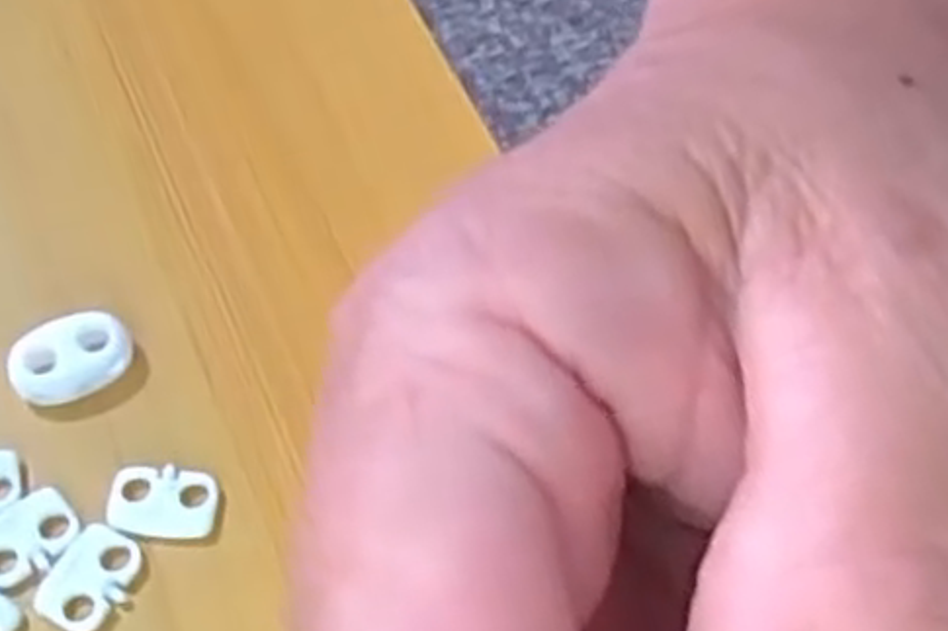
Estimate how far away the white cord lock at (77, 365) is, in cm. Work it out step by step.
Opposite edges: (8, 381), (131, 336)
Real span: about 2.4 cm
Span in pixels = sqrt((131 - 8)^2 + (381 - 336)^2) = 131 px
Focal length: about 1360 px
Distance from the camera = focal length * real span / span in pixels = 1360 * 2.4 / 131 = 24.9 cm
